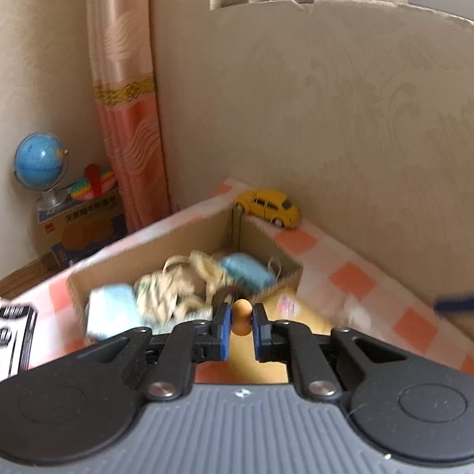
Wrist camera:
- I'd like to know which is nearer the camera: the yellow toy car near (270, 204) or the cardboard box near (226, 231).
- the cardboard box
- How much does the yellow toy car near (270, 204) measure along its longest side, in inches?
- roughly 4.3 in
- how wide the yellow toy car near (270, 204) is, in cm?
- roughly 5.1 cm
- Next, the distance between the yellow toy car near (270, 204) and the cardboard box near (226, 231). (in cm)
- roughly 10.2 cm
